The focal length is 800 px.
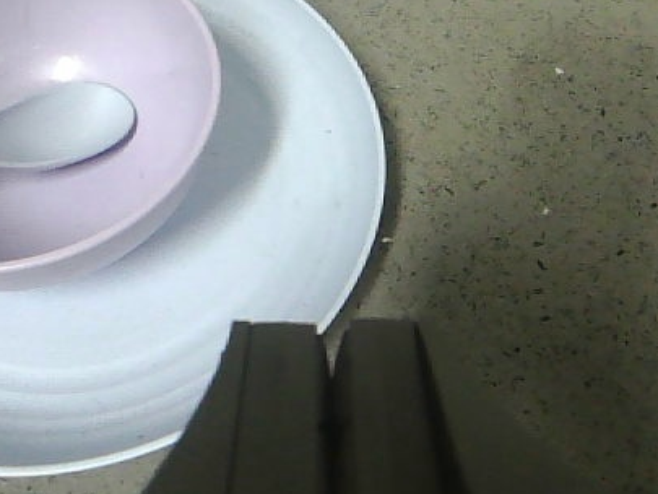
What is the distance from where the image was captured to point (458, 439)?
0.277ft

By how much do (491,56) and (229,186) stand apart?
13.7 cm

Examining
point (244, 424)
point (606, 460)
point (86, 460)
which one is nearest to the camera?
point (244, 424)

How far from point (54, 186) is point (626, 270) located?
0.705ft

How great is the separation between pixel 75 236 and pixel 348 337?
20.3cm

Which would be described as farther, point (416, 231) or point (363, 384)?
point (416, 231)

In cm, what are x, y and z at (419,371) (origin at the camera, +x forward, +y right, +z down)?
(9.9, 1.1, 1.5)

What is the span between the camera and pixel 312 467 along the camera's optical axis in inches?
3.18

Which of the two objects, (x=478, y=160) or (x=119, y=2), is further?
(x=478, y=160)

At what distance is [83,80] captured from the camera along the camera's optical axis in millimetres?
308

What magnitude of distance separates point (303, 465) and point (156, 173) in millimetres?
228

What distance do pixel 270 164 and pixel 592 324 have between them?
132 millimetres

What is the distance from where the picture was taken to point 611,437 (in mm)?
278

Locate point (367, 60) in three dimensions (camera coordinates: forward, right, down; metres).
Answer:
(0.348, 0.017, -0.082)

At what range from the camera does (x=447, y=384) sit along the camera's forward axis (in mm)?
96

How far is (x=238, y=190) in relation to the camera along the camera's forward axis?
0.302 meters

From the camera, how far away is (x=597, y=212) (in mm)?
321

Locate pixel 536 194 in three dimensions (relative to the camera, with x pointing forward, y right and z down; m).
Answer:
(0.322, 0.083, -0.021)

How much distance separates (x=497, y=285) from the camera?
0.987 ft

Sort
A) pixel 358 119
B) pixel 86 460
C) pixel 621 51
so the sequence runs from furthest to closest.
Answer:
1. pixel 621 51
2. pixel 358 119
3. pixel 86 460

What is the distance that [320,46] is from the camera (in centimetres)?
31.6

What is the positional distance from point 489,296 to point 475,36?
5.13 inches

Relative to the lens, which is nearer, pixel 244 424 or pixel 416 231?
pixel 244 424
